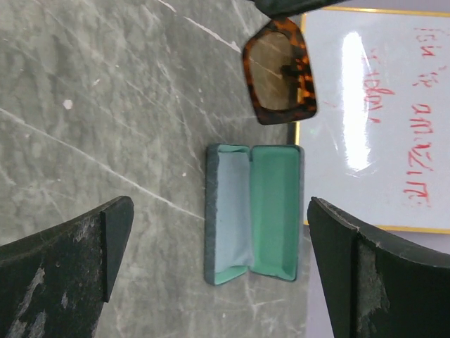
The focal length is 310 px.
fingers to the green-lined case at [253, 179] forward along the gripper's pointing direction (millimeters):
153
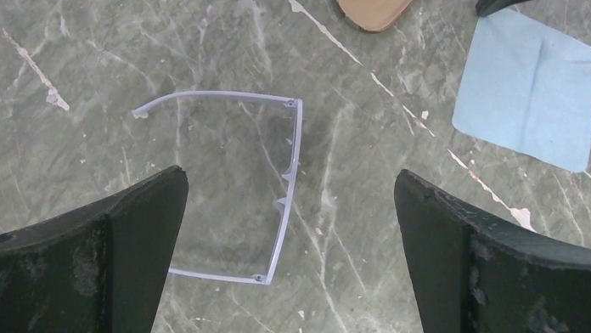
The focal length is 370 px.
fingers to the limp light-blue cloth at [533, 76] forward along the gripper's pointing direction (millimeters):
189
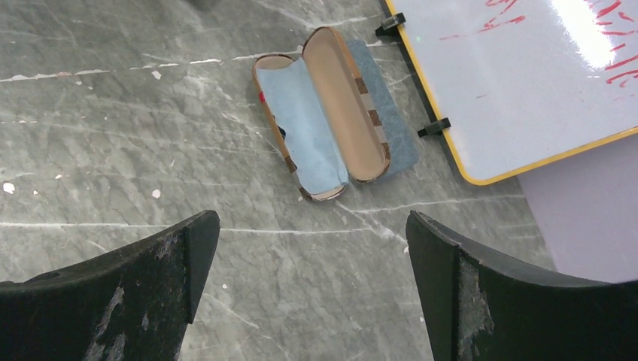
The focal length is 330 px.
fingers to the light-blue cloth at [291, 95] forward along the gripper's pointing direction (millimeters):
196
